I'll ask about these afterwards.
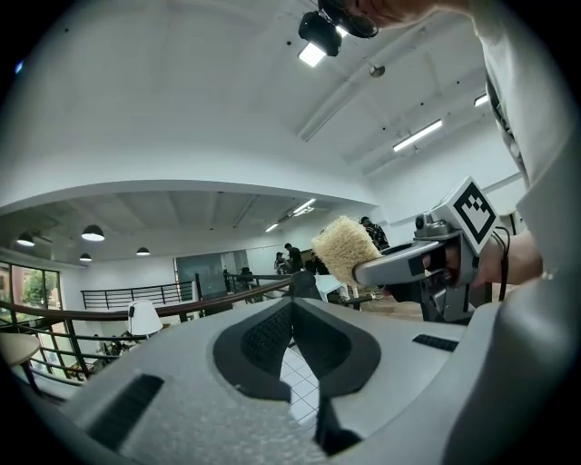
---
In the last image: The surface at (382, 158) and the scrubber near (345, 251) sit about 4.43 meters from each other.
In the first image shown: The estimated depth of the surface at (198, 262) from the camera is 4.98 meters.
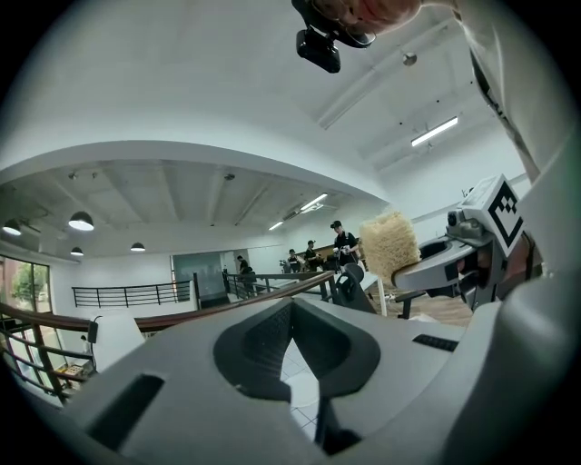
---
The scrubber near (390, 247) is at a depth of 0.14 meters.
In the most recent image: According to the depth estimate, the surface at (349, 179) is 2.12 meters from the camera.
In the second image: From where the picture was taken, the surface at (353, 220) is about 4.36 meters away.
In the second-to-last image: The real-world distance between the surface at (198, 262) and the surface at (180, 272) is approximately 0.85 meters.
